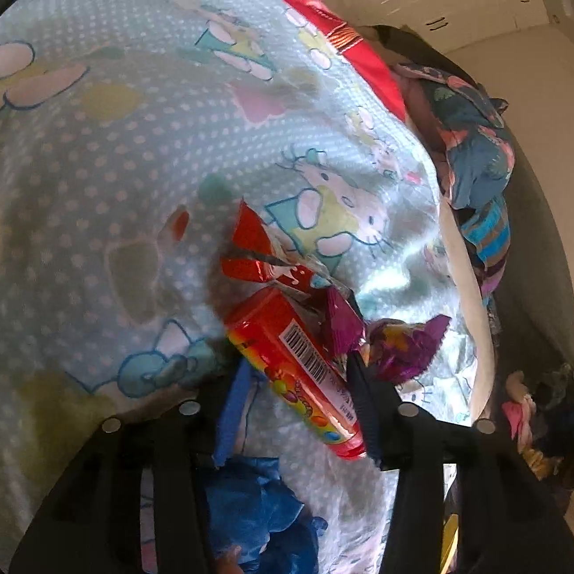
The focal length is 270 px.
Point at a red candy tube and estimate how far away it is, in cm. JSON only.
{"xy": [266, 327], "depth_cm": 9.1}
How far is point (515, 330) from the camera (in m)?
1.121
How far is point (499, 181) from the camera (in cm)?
71.3
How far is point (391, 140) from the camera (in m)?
0.319
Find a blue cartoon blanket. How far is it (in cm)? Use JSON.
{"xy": [111, 132], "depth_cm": 5.7}
